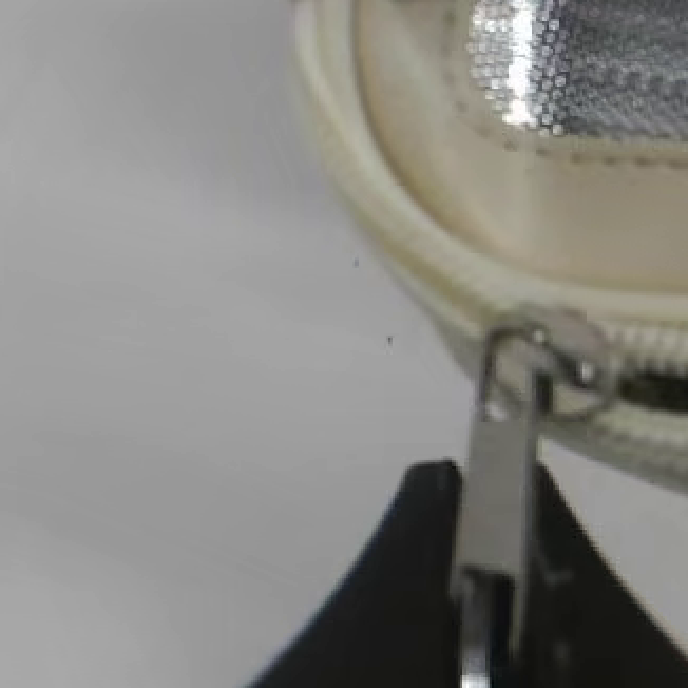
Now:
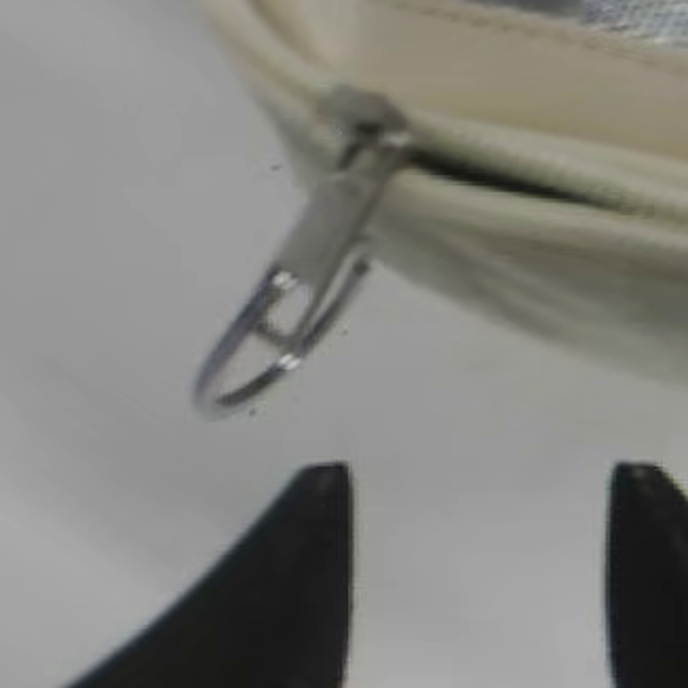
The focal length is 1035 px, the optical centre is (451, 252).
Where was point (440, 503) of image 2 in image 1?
hidden
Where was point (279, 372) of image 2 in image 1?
hidden
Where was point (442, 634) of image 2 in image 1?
out of view
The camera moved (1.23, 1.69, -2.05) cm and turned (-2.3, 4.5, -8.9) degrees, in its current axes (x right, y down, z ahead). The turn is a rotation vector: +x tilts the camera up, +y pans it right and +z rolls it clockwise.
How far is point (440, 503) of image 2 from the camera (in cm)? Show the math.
Match in image 1: hidden, so can't triangulate
Depth by eye ≈ 24.3 cm
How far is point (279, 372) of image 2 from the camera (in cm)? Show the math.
Match in image 1: hidden, so can't triangulate
Depth by eye ≈ 25.9 cm
